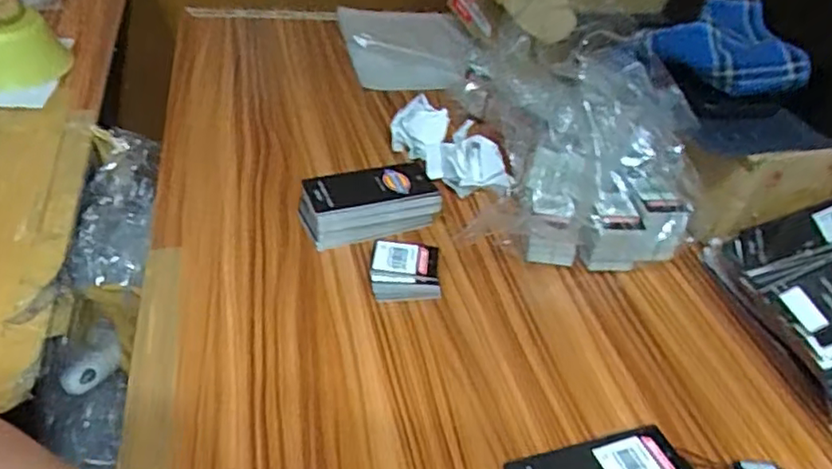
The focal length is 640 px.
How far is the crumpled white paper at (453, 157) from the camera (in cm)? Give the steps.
Edges: (399, 110), (506, 190)
Physical span ≈ 13.1 cm
Span in pixels = sqrt((506 - 399)^2 + (190 - 110)^2) = 134 px
Depth = focal length * physical span / span in pixels = 640 * 13.1 / 134 = 62.6 cm
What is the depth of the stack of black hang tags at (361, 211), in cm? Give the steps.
Edges: (299, 217), (437, 188)
Physical span ≈ 12.1 cm
Span in pixels = sqrt((437 - 299)^2 + (217 - 188)^2) = 141 px
Depth = focal length * physical span / span in pixels = 640 * 12.1 / 141 = 54.9 cm
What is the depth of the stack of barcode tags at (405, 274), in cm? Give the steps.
Edges: (368, 271), (438, 271)
Physical span ≈ 5.4 cm
Span in pixels = 438 - 368 = 70 px
Depth = focal length * physical span / span in pixels = 640 * 5.4 / 70 = 49.4 cm
